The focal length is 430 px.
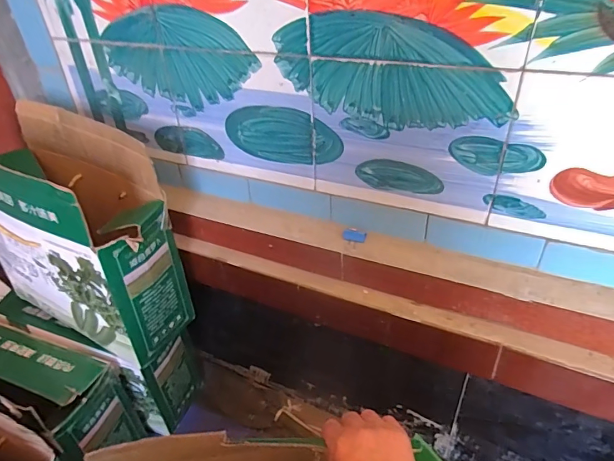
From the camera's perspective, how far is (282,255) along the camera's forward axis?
0.697 meters

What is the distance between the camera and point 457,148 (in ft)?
1.724

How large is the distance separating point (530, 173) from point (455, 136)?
3.79 inches

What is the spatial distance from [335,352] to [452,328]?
29.7 cm

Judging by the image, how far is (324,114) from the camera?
579mm

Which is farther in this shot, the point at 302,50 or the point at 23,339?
the point at 23,339

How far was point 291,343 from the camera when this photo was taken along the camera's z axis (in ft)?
2.851

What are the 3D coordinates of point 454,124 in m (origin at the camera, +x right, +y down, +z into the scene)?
(0.174, -0.125, 0.512)

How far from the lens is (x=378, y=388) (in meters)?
0.815

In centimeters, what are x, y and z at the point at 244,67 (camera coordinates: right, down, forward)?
(-8.6, -22.3, 59.0)

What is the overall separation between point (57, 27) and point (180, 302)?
0.490 m

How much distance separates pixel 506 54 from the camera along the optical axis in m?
0.449

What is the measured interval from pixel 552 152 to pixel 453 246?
18.0 centimetres

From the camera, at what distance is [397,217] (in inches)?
24.65

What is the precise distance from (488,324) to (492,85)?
314mm

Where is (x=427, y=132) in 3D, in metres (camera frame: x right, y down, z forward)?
(0.148, -0.120, 0.532)

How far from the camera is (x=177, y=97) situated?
66.7cm

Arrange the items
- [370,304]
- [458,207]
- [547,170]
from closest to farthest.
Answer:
1. [547,170]
2. [458,207]
3. [370,304]

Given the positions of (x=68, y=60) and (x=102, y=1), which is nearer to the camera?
(x=102, y=1)

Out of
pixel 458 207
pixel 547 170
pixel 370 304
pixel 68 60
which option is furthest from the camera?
pixel 68 60

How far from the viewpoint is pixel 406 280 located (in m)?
0.594

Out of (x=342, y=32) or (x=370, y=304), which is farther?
(x=370, y=304)

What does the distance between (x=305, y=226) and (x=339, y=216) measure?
0.192 ft
